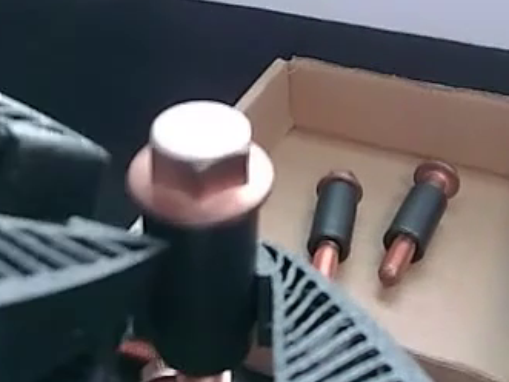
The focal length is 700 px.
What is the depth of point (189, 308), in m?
0.11
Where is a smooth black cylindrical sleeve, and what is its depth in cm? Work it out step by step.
Pixel: (423, 208)
Edges: (398, 211), (436, 229)
Size in pixels = sqrt((436 - 398)^2 + (229 - 211)^2) = 42 px
Physical size ≈ 1.6 cm
Depth = focal length * physical size / size in pixels = 700 * 1.6 / 42 = 26.7 cm
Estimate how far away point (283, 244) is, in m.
0.30
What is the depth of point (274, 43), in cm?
45.5
